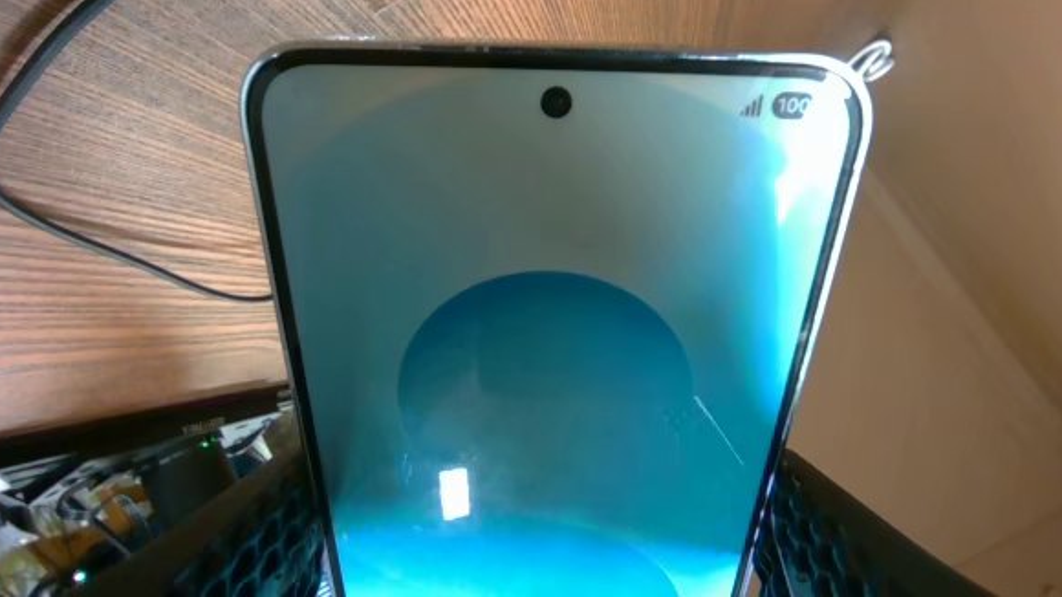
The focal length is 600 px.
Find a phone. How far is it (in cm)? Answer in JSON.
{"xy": [553, 215], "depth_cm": 7.0}
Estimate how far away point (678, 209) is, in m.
0.07
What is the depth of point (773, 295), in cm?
7.5
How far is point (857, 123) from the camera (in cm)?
6.6
